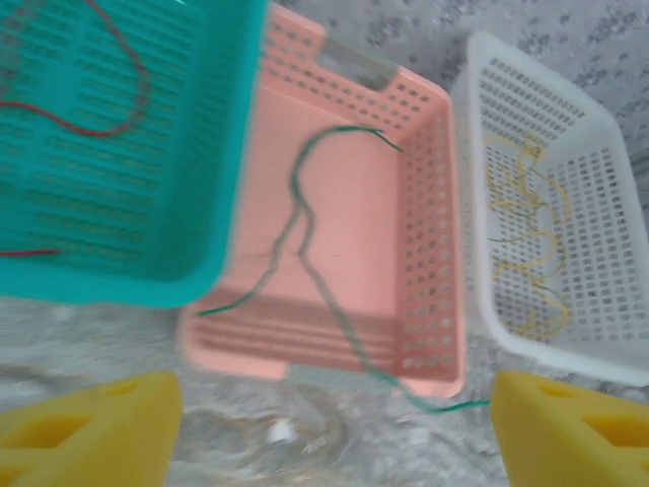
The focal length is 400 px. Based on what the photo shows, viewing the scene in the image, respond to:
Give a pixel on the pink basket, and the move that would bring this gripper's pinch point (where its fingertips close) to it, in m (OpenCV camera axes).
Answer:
[432,254], offset (0.092, -0.026, 0.269)

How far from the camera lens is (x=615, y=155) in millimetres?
500

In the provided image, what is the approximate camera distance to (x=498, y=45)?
0.442m

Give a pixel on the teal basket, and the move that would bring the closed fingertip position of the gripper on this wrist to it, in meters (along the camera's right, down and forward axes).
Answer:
(218, 152), offset (-0.072, -0.093, 0.160)

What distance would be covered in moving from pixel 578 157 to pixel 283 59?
42.0 cm

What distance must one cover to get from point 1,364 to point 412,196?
35.7 centimetres

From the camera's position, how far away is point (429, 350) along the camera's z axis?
33.3cm

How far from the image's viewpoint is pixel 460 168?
14.45 inches

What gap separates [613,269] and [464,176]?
9.77 inches

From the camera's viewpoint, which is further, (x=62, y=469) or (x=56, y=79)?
(x=56, y=79)

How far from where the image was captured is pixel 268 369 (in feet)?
0.770

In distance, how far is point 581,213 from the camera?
50.9cm

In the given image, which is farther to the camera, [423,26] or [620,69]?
[620,69]

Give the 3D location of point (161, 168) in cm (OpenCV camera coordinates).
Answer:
(-13.8, -6.2, 32.5)

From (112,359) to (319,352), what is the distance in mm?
157

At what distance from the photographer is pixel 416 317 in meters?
0.359

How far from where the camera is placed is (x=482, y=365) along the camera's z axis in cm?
42.0

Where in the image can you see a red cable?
[104,133]

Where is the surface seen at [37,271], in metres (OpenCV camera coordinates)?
(-0.132, 0.012, 0.177)

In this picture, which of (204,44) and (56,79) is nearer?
(56,79)
